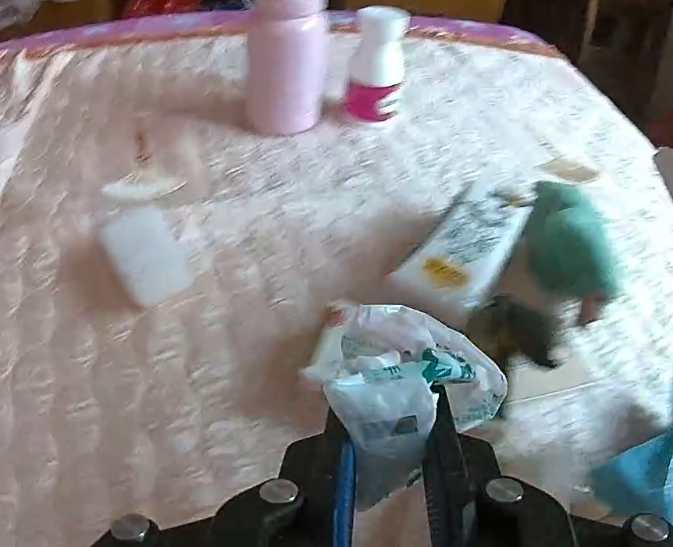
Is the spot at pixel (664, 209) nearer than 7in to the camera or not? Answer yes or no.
No
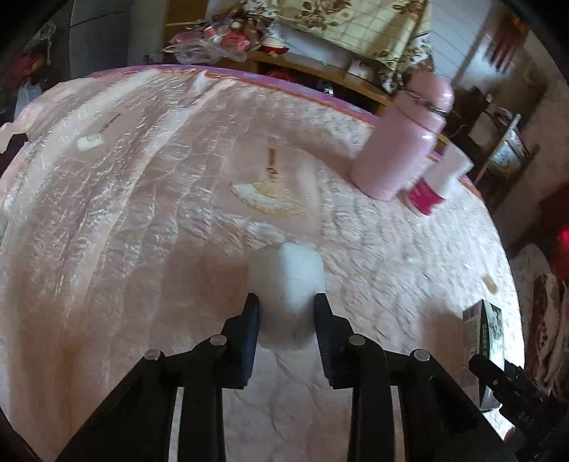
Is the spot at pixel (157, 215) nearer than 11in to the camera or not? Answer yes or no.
Yes
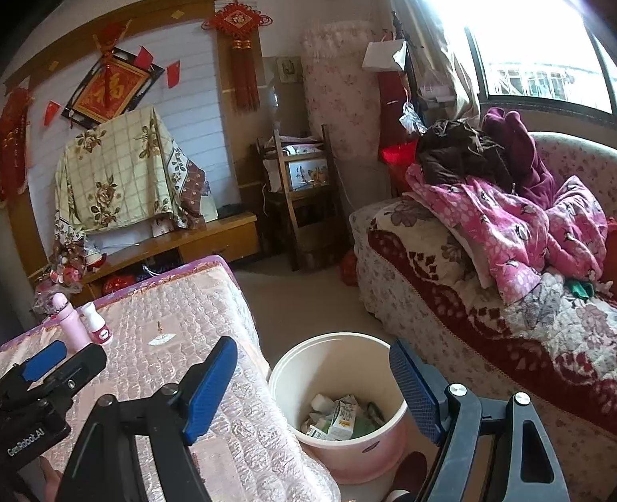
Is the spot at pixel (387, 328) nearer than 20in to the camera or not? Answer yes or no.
No
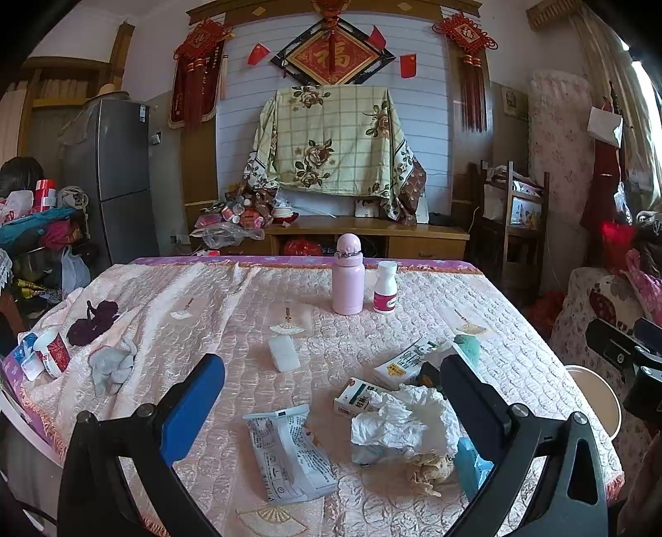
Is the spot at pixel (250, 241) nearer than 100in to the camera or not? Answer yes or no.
Yes
